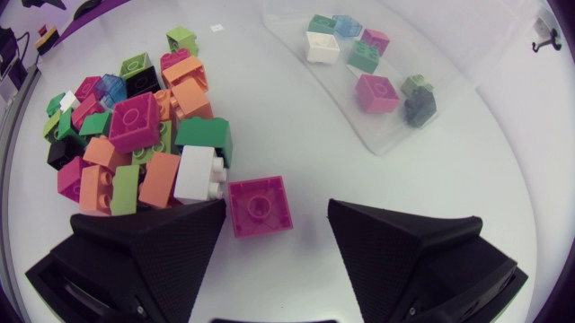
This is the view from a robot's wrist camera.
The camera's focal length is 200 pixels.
In camera coordinates, pixel (110,137) has a depth of 0.10 m.
The straight-line distance between the magenta brick at (259,206) and pixel (378,197) is 0.09 m.
The straight-line distance between pixel (110,137) and pixel (243,72) is 0.14 m.
Measured from the camera, the magenta brick at (259,206) is 0.11 m away.
The photo places pixel (109,181) at a depth of 0.10 m.
From where the picture was taken, pixel (378,197) is about 0.14 m away.
The z-distance from the camera to pixel (252,142) is 0.15 m.
Along the camera's viewing axis, pixel (243,72) is 0.19 m out.
